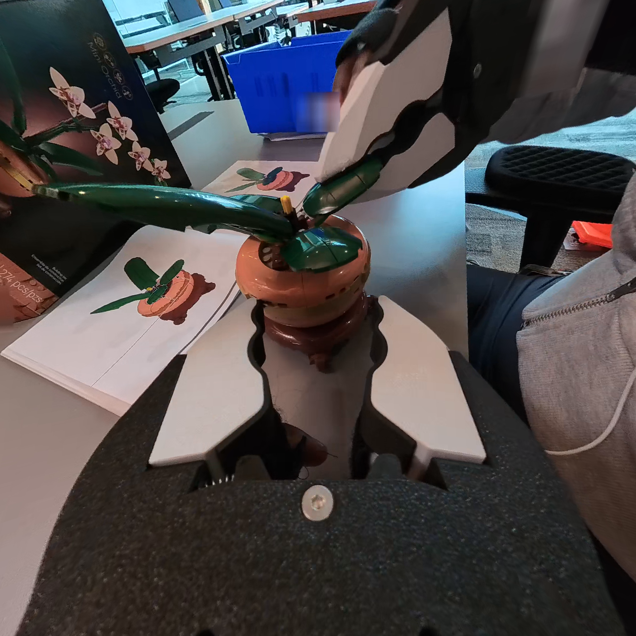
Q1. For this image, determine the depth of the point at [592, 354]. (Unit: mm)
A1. 174 mm

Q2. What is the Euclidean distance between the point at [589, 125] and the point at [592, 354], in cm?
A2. 268.7 cm

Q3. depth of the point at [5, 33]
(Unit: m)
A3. 0.210 m

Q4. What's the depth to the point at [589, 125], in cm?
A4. 181.2 cm

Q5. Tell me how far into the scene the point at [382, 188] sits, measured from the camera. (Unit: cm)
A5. 15.7 cm

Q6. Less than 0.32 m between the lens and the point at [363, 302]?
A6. yes

